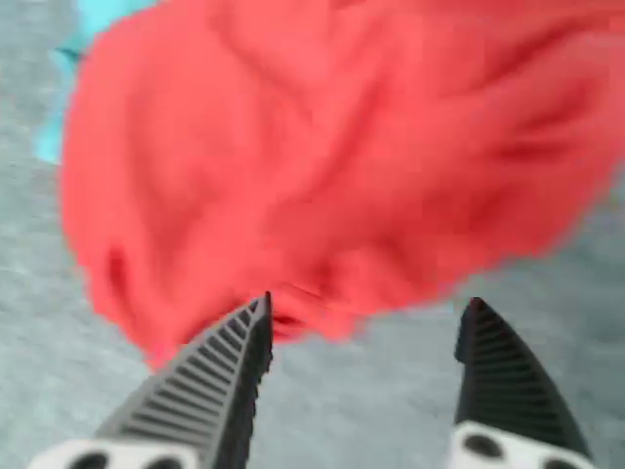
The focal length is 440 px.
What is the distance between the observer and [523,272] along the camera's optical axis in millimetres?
231

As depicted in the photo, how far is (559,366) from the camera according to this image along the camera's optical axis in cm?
23.9

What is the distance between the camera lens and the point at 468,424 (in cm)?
7.8

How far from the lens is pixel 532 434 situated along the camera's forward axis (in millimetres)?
78

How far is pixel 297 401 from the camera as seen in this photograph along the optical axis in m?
0.262

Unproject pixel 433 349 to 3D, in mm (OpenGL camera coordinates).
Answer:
(71, -65, -246)

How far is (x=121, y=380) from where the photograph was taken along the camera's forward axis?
0.324m

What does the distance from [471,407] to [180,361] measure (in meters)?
0.060

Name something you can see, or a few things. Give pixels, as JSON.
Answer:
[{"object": "teal scrap", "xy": [83, 39]}]

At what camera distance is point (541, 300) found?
23.3cm

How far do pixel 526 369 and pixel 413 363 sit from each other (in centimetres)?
16.0

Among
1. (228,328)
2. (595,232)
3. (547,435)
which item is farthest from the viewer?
(595,232)

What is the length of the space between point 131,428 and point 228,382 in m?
0.021

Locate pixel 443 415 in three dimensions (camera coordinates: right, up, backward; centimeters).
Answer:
(7.9, -10.4, -25.1)

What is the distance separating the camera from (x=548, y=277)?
230mm

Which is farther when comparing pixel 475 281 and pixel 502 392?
pixel 475 281

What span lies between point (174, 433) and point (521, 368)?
0.236ft

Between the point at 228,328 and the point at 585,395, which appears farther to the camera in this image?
the point at 585,395
